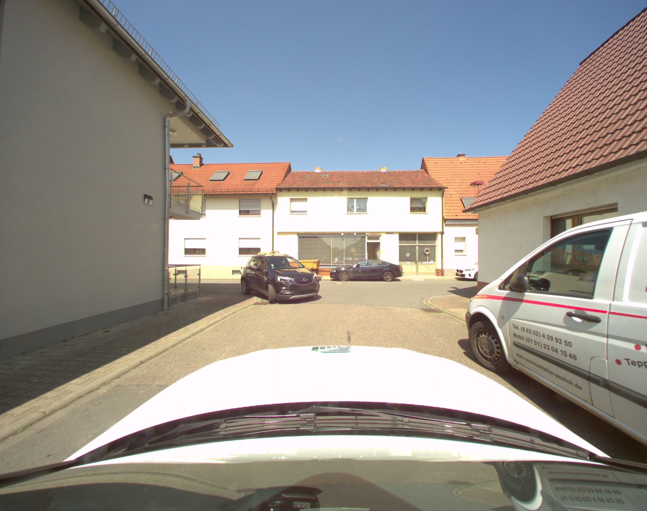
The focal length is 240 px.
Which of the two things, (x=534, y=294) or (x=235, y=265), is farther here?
(x=235, y=265)

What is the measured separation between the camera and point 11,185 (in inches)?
141

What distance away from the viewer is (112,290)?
5223 mm

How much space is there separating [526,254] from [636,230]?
1.00 metres

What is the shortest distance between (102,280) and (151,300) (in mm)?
1494

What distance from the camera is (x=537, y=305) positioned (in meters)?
2.42

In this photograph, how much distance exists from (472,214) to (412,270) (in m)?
9.35

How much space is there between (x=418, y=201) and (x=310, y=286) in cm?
1340

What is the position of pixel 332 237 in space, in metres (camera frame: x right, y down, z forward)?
(0.31, -1.25, 18.39)

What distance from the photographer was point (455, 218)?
57.4 feet

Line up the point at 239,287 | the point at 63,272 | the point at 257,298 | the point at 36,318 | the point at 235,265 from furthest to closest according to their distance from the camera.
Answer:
the point at 235,265 → the point at 239,287 → the point at 257,298 → the point at 63,272 → the point at 36,318

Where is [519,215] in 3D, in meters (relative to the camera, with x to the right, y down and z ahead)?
(5.29, -1.04, 6.71)

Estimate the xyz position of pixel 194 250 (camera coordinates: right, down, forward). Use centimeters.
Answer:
(-1041, -30, 1890)

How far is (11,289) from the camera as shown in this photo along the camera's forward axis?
11.8 feet

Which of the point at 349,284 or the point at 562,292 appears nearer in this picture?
the point at 562,292

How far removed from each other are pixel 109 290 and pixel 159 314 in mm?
1459

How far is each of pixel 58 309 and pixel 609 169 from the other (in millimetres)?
9955

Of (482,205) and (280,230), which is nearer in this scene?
(482,205)

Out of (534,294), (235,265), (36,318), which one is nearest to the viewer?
(534,294)

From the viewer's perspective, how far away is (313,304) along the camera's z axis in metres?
7.66

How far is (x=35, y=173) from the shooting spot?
3.87 m

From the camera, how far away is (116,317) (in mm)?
5290

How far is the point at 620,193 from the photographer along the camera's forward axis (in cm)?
427
